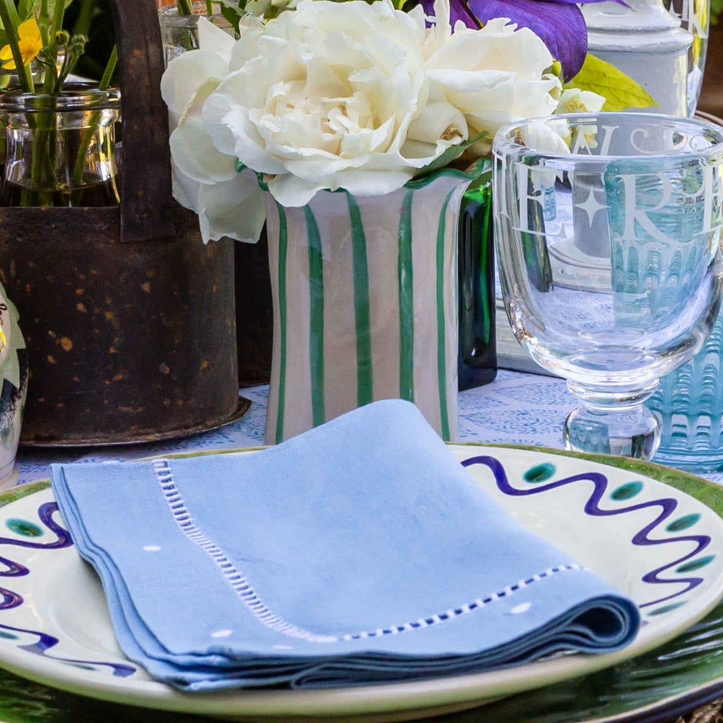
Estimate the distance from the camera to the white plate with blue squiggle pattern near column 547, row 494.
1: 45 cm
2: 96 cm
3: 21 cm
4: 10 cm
2: 96 cm

